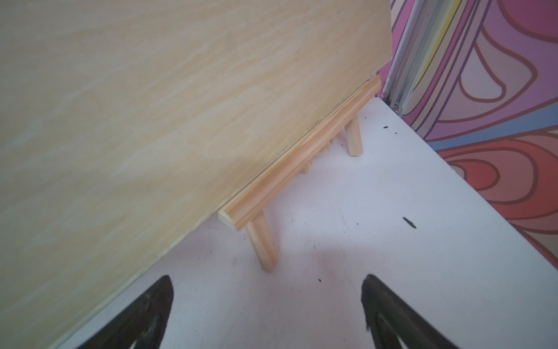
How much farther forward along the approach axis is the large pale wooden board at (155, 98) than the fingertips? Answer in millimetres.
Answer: roughly 29 millimetres
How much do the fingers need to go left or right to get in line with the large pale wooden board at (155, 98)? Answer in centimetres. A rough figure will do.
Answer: left by 5 centimetres
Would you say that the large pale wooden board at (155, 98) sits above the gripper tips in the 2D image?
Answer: yes
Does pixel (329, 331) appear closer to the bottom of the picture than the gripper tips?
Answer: yes
